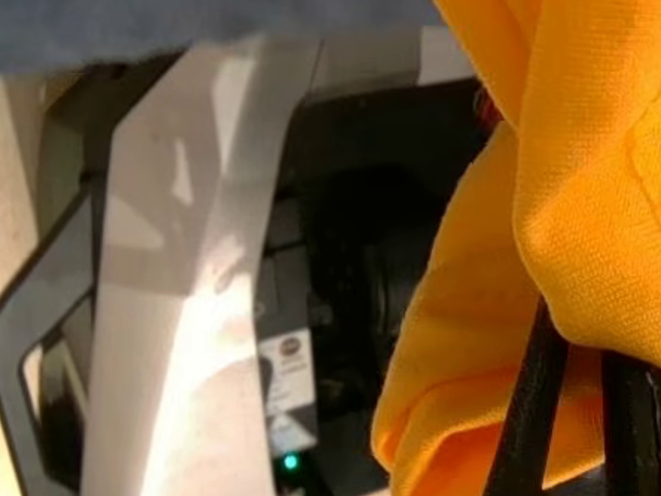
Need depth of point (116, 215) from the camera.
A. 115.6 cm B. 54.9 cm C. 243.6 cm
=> B
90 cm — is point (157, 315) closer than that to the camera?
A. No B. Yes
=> B
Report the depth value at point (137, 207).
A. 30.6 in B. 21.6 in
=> B
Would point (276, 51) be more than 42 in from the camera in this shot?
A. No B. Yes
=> A
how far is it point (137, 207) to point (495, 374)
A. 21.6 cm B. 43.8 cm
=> B
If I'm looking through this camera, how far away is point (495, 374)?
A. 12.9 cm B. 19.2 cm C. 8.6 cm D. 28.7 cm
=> A
